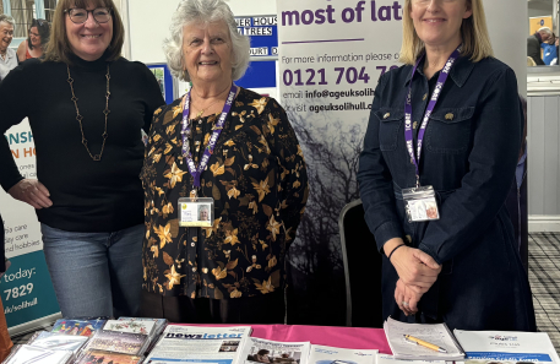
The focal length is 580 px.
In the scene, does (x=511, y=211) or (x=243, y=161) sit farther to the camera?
(x=511, y=211)

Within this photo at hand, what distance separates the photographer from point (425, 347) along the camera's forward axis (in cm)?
141

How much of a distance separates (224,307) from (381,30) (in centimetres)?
137

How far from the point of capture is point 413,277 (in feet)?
5.41

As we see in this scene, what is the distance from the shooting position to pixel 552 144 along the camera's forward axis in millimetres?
4823

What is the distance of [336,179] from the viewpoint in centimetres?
253

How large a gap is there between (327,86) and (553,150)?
10.2ft

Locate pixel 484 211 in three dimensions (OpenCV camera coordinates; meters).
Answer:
(0.55, 0.07, 1.61)

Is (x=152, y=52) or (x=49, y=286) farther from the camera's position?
(x=152, y=52)

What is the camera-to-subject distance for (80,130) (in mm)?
1875

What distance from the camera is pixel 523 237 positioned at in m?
2.54

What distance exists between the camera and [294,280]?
2.62 m

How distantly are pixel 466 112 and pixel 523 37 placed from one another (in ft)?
3.05

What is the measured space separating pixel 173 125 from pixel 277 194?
14.8 inches

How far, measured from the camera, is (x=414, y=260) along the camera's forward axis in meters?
1.65

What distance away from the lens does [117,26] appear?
6.38 ft

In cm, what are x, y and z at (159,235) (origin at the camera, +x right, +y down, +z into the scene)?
(-35, 15, 167)

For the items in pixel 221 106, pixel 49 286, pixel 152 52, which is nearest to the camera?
pixel 221 106

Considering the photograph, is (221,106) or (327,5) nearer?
(221,106)

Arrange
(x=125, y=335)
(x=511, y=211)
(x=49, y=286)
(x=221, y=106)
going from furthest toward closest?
(x=49, y=286) > (x=511, y=211) > (x=221, y=106) > (x=125, y=335)

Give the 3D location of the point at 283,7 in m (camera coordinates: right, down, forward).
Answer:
(0.01, -0.74, 2.41)

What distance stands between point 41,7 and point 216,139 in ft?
5.83

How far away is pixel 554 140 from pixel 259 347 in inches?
163
